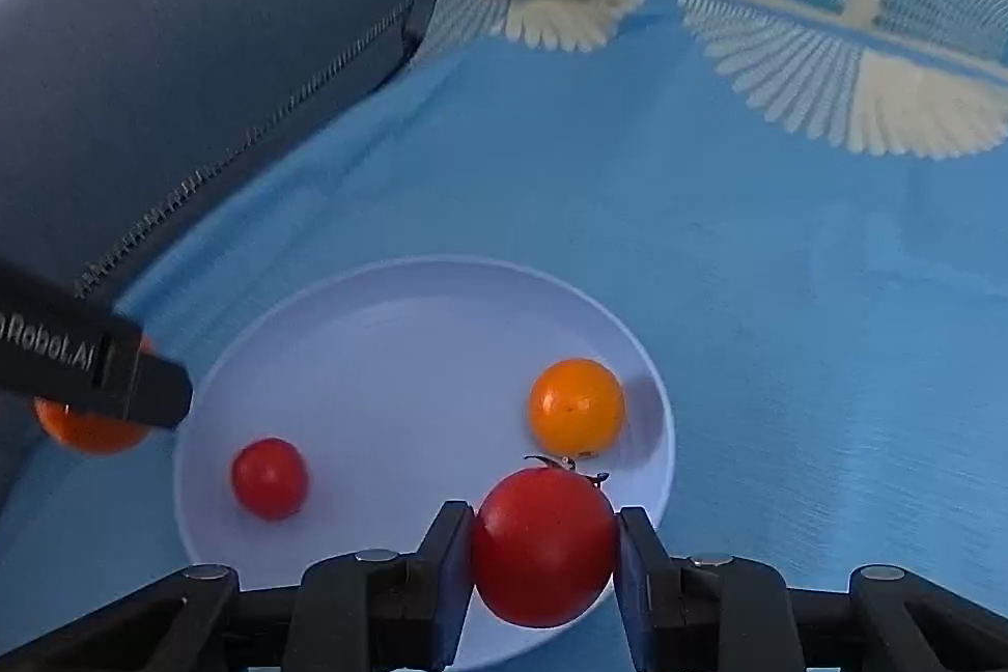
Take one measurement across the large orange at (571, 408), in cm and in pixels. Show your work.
Real span ≈ 3.7 cm
Opposite edges: (527, 408), (624, 408)
Apparent span = 624 - 527 = 97 px
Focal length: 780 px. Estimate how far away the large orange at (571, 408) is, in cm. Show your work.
Distance from the camera = focal length * real span / apparent span = 780 * 3.7 / 97 = 29.8 cm
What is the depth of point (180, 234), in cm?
39.3
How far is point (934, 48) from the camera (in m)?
0.490
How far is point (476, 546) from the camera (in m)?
0.125
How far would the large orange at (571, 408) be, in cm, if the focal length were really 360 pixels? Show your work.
Distance from the camera = focal length * real span / apparent span = 360 * 3.7 / 97 = 13.7 cm
